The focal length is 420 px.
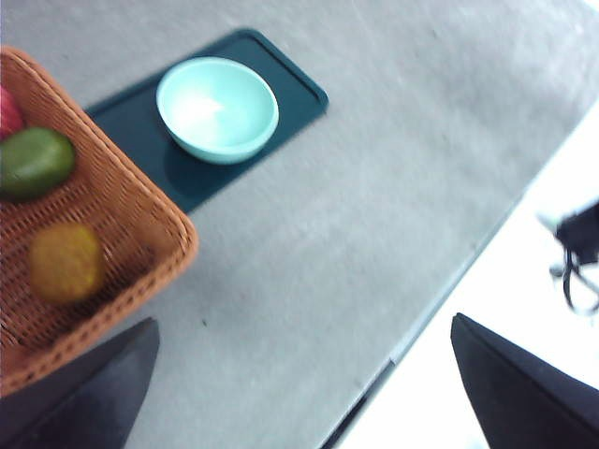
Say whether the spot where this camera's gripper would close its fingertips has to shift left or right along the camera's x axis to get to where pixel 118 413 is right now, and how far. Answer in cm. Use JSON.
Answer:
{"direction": "left", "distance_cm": 4.6}

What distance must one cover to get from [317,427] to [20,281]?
11.52 inches

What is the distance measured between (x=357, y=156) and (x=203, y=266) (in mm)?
233

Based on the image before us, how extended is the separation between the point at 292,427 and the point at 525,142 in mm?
492

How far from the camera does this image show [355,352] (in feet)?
1.39

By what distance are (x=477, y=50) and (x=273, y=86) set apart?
34.7 cm

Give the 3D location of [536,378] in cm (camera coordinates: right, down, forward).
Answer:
(4.5, 3.0, 8.4)

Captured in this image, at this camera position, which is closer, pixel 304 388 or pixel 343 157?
pixel 304 388

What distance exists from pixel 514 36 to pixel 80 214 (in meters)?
0.70

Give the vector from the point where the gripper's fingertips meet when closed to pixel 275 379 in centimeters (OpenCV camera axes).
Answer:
(-3.0, 11.4, 27.2)

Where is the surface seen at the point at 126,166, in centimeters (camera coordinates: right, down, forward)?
(-16.0, -5.2, 38.0)

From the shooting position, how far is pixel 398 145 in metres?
0.55

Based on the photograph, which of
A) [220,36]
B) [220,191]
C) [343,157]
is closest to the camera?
[220,191]

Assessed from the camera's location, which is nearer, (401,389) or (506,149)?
(401,389)

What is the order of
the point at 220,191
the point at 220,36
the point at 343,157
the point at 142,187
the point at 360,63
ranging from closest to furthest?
the point at 142,187, the point at 220,191, the point at 343,157, the point at 220,36, the point at 360,63

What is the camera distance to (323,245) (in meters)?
0.46

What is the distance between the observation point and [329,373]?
0.41 metres

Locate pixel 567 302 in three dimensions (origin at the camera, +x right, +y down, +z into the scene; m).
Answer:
(0.306, 0.091, 0.501)

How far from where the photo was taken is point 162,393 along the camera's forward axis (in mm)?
369

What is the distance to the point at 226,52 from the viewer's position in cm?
54.8

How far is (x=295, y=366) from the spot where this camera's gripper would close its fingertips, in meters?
0.30

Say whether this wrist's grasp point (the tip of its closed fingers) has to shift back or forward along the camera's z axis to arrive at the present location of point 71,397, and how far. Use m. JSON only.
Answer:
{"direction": "back", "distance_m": 0.039}

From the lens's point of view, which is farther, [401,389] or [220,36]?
[220,36]

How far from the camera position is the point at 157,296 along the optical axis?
1.320 feet

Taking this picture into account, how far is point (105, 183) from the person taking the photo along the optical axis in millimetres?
401

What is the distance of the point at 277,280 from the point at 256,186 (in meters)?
0.11

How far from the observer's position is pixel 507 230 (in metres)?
0.53
